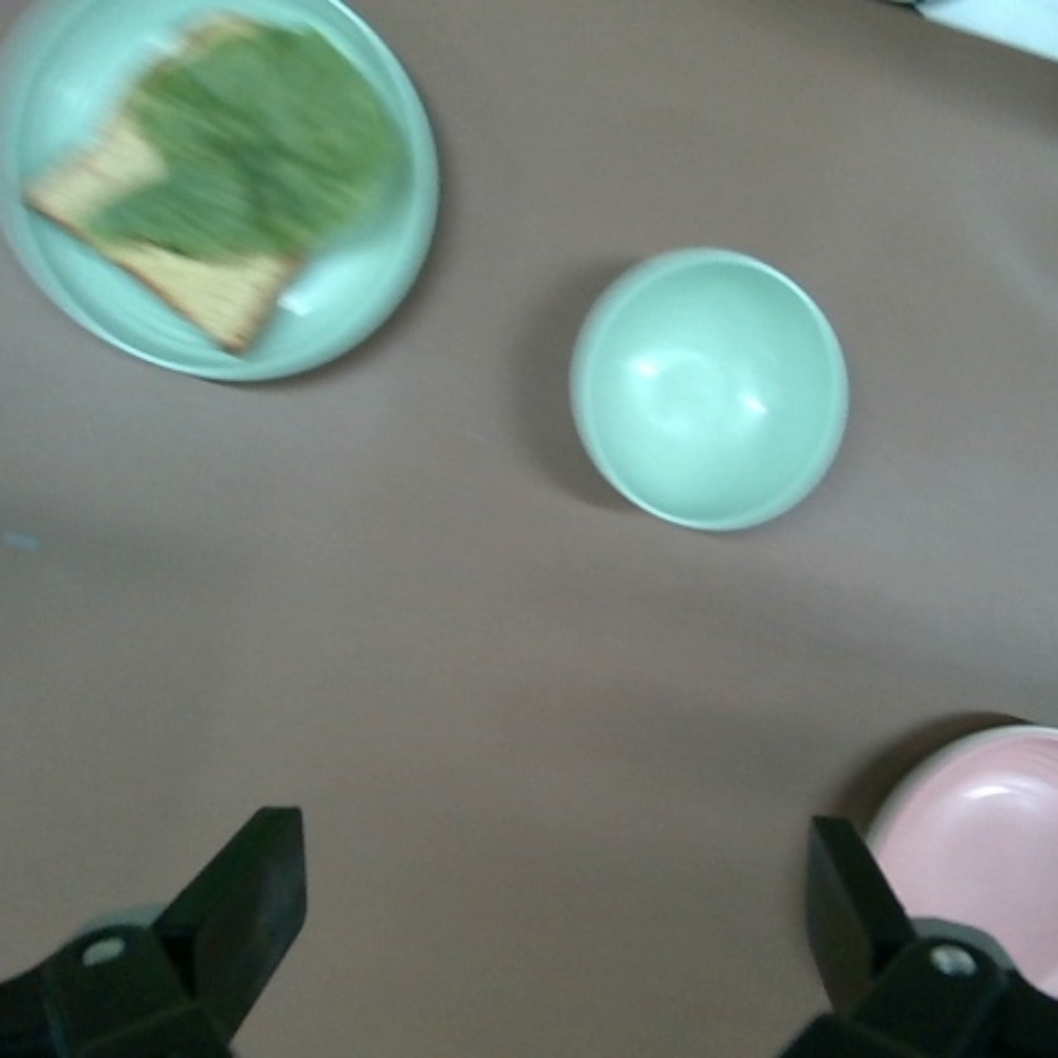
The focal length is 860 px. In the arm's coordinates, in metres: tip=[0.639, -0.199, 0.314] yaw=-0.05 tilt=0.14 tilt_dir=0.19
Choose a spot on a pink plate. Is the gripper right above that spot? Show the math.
Pink plate: pixel (1021, 856)
Going straight down, the gripper lands at: (516, 623)
Error right in the image ≈ 0.296 m
Error up in the image ≈ -0.151 m
Image right, in the arm's axes = (cos(yaw), sin(yaw)) = (cos(-0.05), sin(-0.05)) = (0.999, -0.050)
Image up, in the arm's axes = (-sin(yaw), cos(yaw)) = (0.050, 0.999)
Move = error right × image right + error up × image up = 0.296 × (0.999, -0.050) + (-0.151) × (0.050, 0.999) = (0.288, -0.166) m
New position = tip + move = (0.639, -0.199) + (0.288, -0.166) = (0.927, -0.365) m
Distance to move = √(0.288² + (-0.166)²) = 0.332 m
Lined up (within 0.02 m)? 0.332 ≥ 0.02, so no
